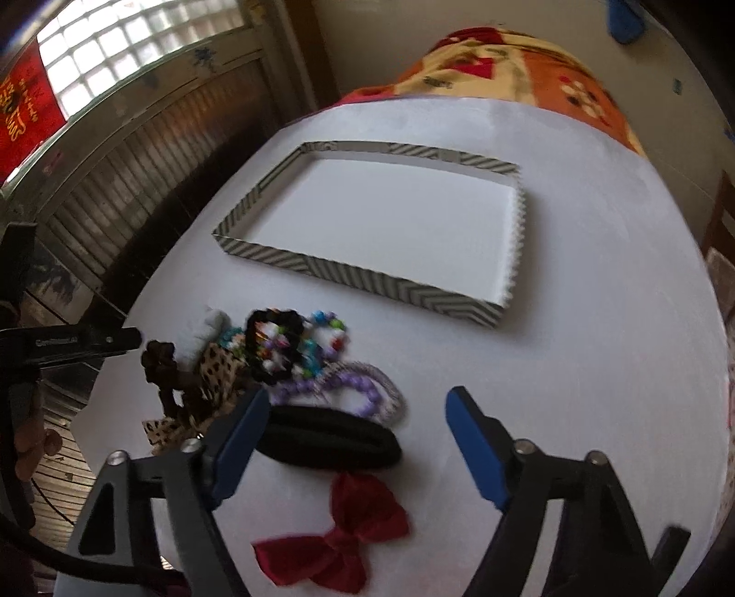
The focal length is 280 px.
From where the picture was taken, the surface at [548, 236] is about 10 inches away.
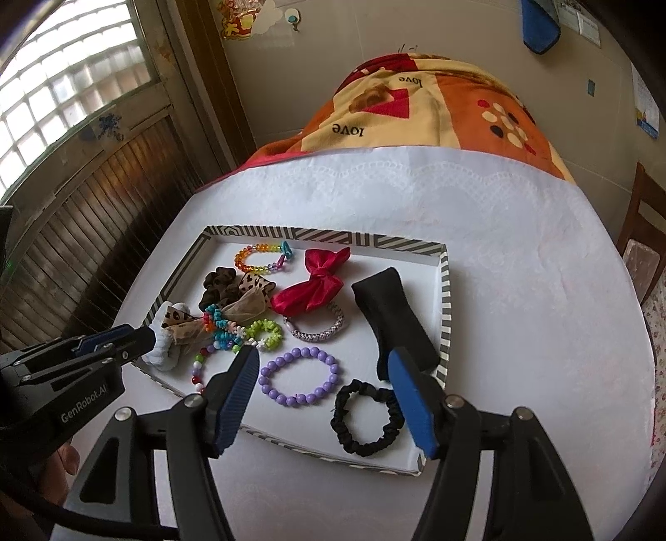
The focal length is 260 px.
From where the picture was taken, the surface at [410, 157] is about 13 inches away.
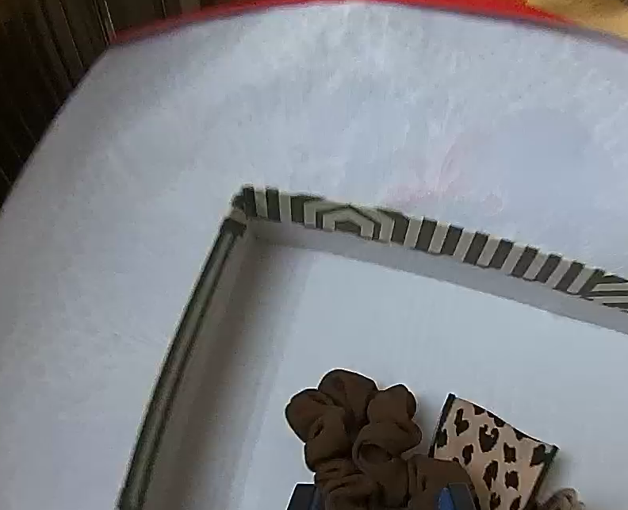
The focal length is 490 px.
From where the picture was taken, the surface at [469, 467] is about 6 inches away.
